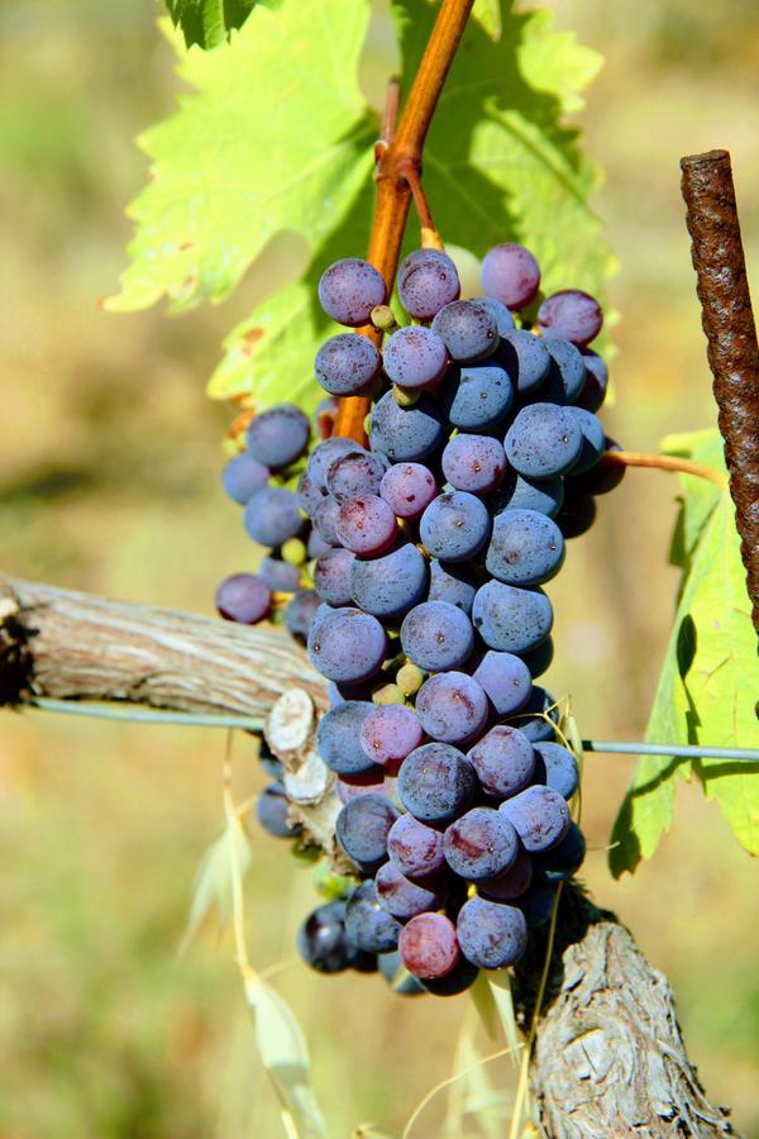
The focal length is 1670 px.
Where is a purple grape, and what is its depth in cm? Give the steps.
Location: (437, 782)
Edges: (434, 821), (439, 743)
Span in pixels = sqrt((439 - 434)^2 + (821 - 743)^2) = 78 px
True span ≈ 1.6 cm
Depth = focal length * true span / span in pixels = 1670 * 1.6 / 78 = 34.3 cm
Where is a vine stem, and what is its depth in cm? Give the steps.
Location: (664, 465)
Edges: (604, 452), (725, 477)
Span in pixels = sqrt((725 - 604)^2 + (477 - 452)^2) = 124 px
True span ≈ 2.8 cm
Depth = focal length * true span / span in pixels = 1670 * 2.8 / 124 = 37.7 cm
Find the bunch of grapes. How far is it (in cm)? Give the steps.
Location: (443, 603)
Edges: (433, 987), (453, 263)
Span in pixels = sqrt((453 - 433)^2 + (987 - 263)^2) = 724 px
True span ≈ 14.9 cm
Depth = focal length * true span / span in pixels = 1670 * 14.9 / 724 = 34.4 cm
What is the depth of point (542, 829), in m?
0.337
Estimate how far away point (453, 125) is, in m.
0.458
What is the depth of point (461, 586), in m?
0.345
